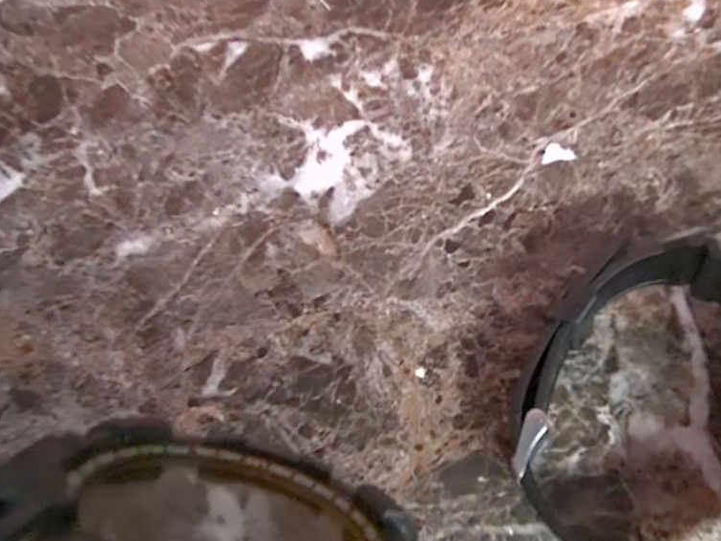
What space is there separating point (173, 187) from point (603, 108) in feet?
0.400

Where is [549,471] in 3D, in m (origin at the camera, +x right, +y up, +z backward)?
(0.048, -0.048, -0.155)

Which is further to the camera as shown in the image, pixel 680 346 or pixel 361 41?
pixel 361 41

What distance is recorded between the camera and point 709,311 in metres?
0.165

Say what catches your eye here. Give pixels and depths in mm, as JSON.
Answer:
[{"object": "worktop", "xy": [312, 81], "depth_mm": 190}]

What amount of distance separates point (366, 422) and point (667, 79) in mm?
127

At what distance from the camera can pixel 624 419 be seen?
157 millimetres

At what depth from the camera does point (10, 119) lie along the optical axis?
0.190 meters

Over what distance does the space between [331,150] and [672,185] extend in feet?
0.314

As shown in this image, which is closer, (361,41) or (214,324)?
(214,324)

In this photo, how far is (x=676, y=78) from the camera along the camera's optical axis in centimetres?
18.6

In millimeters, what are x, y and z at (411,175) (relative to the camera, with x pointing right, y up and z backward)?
(15, 24, -180)

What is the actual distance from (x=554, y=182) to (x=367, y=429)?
3.23 inches

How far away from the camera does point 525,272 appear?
170 mm

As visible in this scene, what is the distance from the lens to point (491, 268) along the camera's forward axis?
171 millimetres

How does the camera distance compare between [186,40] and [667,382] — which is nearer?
[667,382]

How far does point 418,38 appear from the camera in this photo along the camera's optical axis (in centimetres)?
19.3

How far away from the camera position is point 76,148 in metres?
0.187
